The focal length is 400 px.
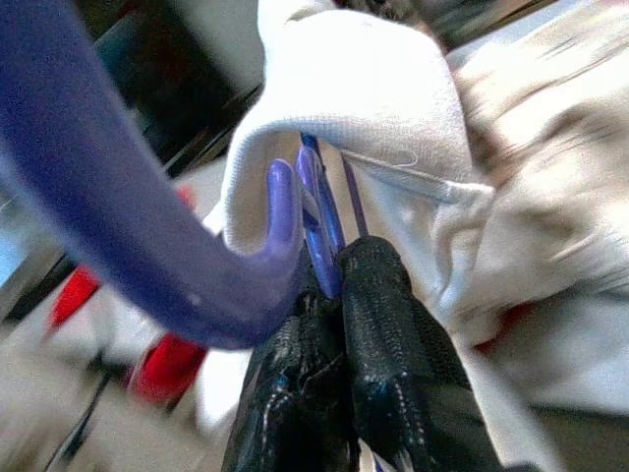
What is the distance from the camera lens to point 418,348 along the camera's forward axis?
5.9 centimetres

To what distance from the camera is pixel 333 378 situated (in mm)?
62

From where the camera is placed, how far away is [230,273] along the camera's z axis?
0.06m

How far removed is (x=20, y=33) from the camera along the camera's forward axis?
49mm

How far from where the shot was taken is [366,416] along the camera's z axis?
0.06 m

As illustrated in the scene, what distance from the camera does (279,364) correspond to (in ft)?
0.20

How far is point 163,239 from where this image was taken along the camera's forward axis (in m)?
0.06

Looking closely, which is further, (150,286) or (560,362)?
(560,362)

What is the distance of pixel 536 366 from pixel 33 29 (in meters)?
0.30

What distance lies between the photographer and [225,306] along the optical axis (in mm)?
61

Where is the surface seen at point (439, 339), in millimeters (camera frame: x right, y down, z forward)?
(20, 17, 63)

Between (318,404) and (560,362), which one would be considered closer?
(318,404)

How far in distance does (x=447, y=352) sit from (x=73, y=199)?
0.188 ft

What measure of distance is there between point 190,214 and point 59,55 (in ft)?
0.09

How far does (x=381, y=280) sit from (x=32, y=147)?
2.18 inches

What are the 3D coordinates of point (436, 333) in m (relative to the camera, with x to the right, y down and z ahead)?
(0.019, 0.016, 0.064)
